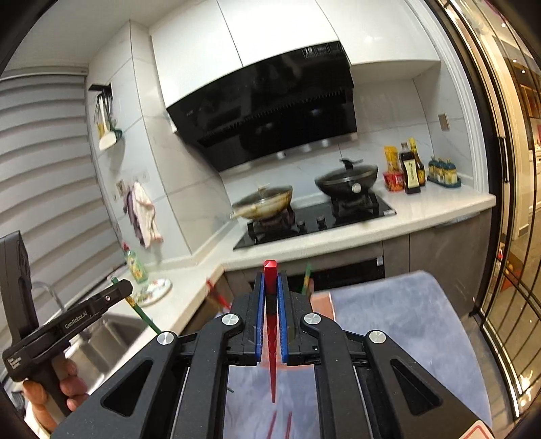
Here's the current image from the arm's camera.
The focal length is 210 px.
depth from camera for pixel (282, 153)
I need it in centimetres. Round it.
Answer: Roughly 120 centimetres.
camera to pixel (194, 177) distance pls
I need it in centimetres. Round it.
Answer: It's 109 centimetres away.
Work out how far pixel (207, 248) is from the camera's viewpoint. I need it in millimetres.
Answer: The camera is 1044 millimetres from pixel (207, 248).
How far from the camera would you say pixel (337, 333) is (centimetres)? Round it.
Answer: Somewhere near 7 centimetres.
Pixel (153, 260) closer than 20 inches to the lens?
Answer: no
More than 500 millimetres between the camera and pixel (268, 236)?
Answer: yes
